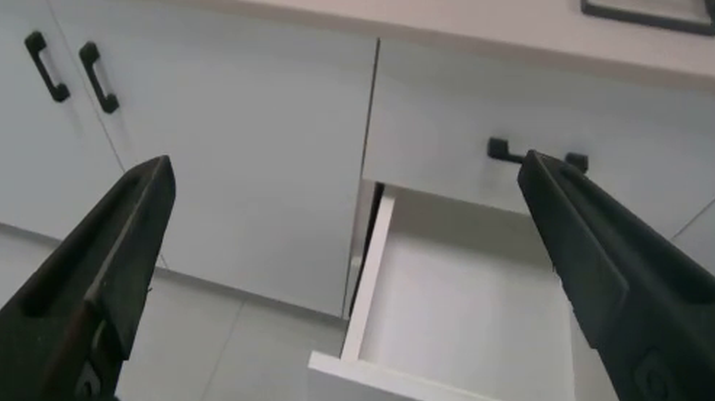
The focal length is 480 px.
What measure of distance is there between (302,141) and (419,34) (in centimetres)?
21.7

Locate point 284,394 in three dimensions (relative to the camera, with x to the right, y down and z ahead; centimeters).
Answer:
(-15.2, 40.0, 97.1)

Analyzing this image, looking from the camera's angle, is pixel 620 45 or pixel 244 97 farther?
pixel 244 97

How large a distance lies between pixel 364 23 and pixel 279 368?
78.7 centimetres

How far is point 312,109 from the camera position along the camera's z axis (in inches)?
21.69

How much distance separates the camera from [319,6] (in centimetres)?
44.2

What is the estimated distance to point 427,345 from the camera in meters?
0.687

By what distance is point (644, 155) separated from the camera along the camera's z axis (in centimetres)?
50.9

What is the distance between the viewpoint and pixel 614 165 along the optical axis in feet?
1.733

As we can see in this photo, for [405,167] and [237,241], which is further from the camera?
[237,241]

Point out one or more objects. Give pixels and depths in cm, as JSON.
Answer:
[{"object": "open drawer", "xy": [469, 301], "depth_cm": 73.5}]

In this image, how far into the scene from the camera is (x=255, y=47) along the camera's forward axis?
49.8cm

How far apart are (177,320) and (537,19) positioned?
3.019ft

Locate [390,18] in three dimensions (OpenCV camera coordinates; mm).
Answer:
(30, -170, 439)

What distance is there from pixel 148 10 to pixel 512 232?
0.638 meters

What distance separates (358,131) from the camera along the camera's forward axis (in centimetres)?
56.3

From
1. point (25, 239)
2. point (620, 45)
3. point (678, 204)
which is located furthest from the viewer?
point (25, 239)

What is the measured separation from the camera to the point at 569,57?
429 millimetres
